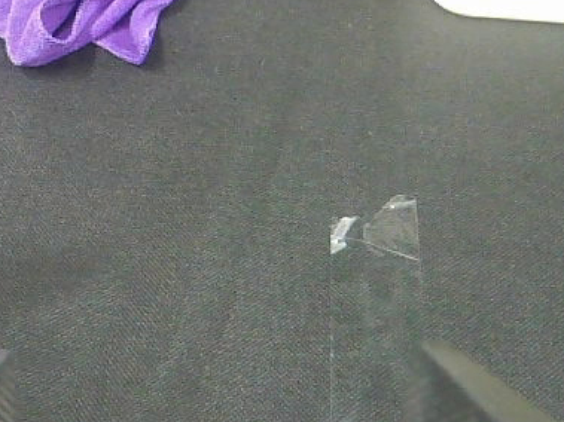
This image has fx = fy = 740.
Q1. How far off is the surface at (x=462, y=23) from whoever took this picture, in inches?
A1. Approx. 18.6 in.

Q2. The surface at (x=134, y=78) and the surface at (x=506, y=309): distance, in inches?
A2. Approx. 9.4 in.

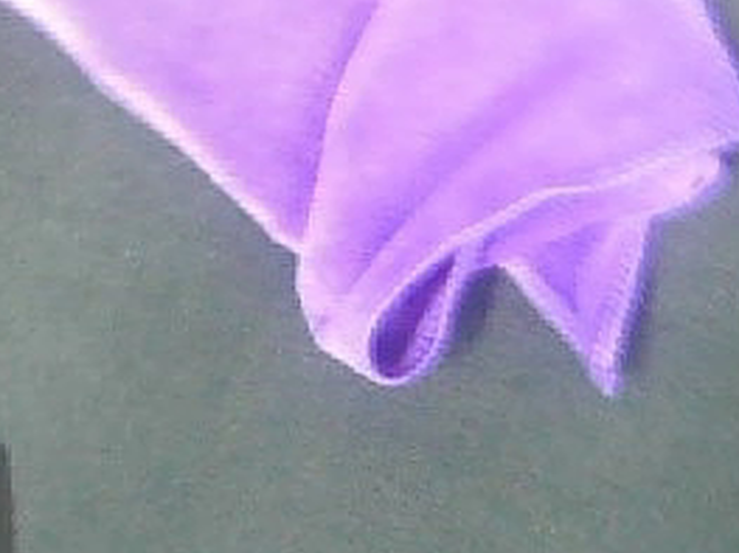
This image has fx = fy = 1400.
Q3. How far off is the surface at (x=670, y=245) from whoever took this picture, in inches?
A3. Approx. 14.2 in.

Q4. The surface at (x=26, y=341) and the surface at (x=18, y=515): distance, in inches?
A4. Approx. 1.9 in.

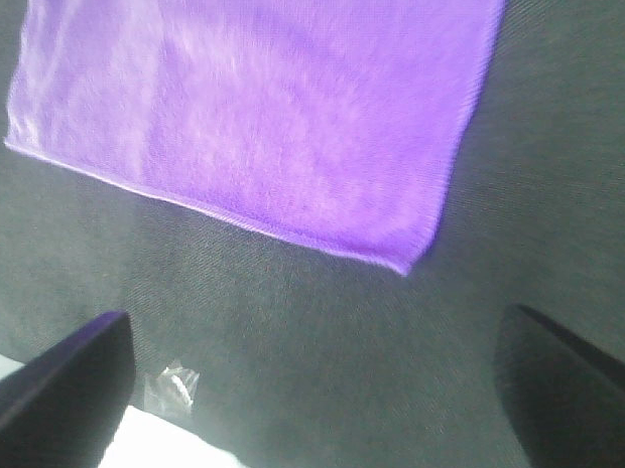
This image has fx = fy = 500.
Q5. How far off is the surface at (x=620, y=86) from whoever took this picture, in inches?
A5. Approx. 8.3 in.

Q6. The surface at (x=620, y=86) and the surface at (x=8, y=336): distance, in inches?
A6. Approx. 16.5 in.

